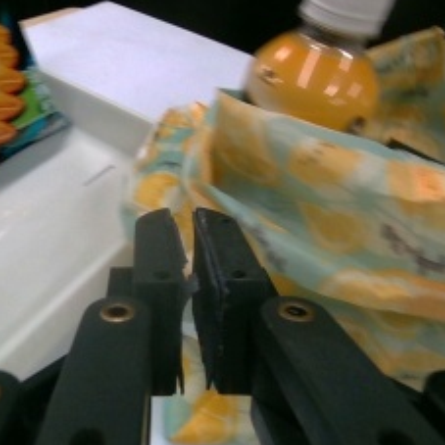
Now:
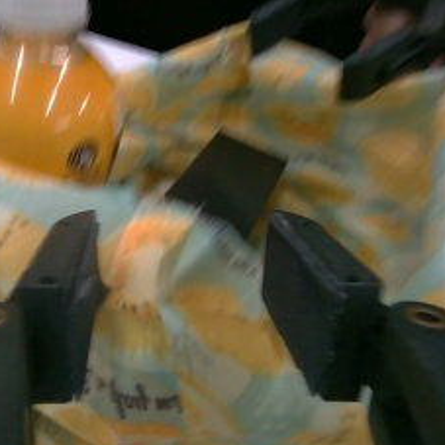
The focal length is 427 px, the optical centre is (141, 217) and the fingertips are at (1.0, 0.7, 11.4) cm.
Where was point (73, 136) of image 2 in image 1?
[349, 112]
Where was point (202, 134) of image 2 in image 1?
[373, 128]
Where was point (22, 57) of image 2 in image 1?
[322, 50]
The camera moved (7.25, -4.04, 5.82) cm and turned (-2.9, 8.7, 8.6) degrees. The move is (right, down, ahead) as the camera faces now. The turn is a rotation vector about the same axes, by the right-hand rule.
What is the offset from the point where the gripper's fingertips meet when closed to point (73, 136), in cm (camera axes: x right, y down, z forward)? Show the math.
In image 1: (349, 112)
Lens distortion: small
With the camera's turn undone = (349, 112) rotated by (2.9, -8.7, -8.6) degrees = (258, 71)
Disparity in x = 258 - 73 = 185 px
Pixels from centre = 258 - 141 = 117 px
Depth = (focal length * move right - pixels from centre * move ahead) / disparity = (427 * 7.25 - 117 * 5.82) / 185 = (3095.75 - 680.94) / 185 = 2414.81 / 185 = 13.1 cm
Right of the camera = (x - centre x) * depth / focal length = (73 - 141) * 13.1 / 427 = -2.1 cm
Down from the camera = (y - centre y) * depth / focal length = (136 - 217) * 13.1 / 427 = -2.5 cm
Offset = (right, down, depth) - fingertips = (-2.1, -2.5, 13.1) - (1.0, 0.7, 11.4) = (-3.1, -3.2, 1.7) cm
Would closing now pinch that exact spot? no
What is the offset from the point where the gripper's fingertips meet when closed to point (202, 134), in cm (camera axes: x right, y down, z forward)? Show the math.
In image 1: (373, 128)
Lens distortion: small
With the camera's turn undone = (373, 128) rotated by (2.9, -8.7, -8.6) degrees = (281, 84)
Disparity in x = 281 - 202 = 79 px
Pixels from centre = 281 - 141 = 140 px
Depth = (focal length * move right - pixels from centre * move ahead) / disparity = (427 * 7.25 - 140 * 5.82) / 79 = (3095.75 - 814.8) / 79 = 2280.95 / 79 = 28.9 cm
Right of the camera = (x - centre x) * depth / focal length = (202 - 141) * 28.9 / 427 = 4.1 cm
Down from the camera = (y - centre y) * depth / focal length = (134 - 217) * 28.9 / 427 = -5.6 cm
Offset = (right, down, depth) - fingertips = (4.1, -5.6, 28.9) - (1.0, 0.7, 11.4) = (3.1, -6.3, 17.5) cm
Would closing now pinch that exact spot? no
